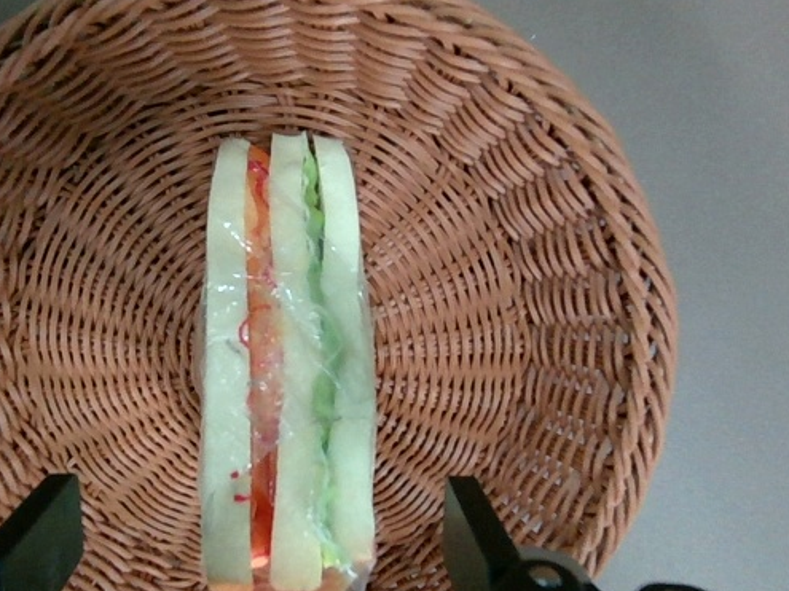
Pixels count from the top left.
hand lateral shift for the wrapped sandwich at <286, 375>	right by 0.2 in
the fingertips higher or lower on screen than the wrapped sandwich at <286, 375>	lower
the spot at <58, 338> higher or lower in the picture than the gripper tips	higher
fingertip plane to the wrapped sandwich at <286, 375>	0.5 in
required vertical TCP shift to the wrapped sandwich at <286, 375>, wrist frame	up by 1.0 in
